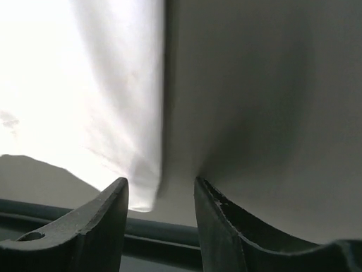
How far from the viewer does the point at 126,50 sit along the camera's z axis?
0.407 ft

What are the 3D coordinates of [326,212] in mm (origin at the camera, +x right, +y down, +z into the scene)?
(68, 36, 131)

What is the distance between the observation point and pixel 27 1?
13.1 cm

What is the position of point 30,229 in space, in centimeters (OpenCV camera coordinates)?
(-13.7, 8.5, 24.2)

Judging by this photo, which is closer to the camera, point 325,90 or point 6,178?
point 325,90

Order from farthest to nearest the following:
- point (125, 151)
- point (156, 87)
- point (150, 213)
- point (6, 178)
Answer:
point (6, 178), point (150, 213), point (125, 151), point (156, 87)

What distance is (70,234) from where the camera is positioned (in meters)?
0.073

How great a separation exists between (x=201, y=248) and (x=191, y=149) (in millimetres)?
48

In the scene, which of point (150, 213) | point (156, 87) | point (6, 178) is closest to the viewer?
point (156, 87)

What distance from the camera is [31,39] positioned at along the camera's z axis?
141 millimetres

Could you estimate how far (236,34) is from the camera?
0.109m

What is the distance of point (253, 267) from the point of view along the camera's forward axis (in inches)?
2.17

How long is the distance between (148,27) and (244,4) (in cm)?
3.9

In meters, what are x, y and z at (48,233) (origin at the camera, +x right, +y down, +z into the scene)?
(-0.037, 0.027, 0.073)

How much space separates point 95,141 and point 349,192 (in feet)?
0.430

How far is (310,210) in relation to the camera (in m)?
0.134

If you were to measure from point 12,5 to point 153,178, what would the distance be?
0.379ft

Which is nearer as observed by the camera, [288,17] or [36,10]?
[288,17]

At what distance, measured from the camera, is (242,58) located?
0.113 meters

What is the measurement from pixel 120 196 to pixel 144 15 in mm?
77

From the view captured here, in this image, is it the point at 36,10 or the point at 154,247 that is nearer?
the point at 36,10

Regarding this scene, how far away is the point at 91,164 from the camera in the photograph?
17.1cm

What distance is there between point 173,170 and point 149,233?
65mm
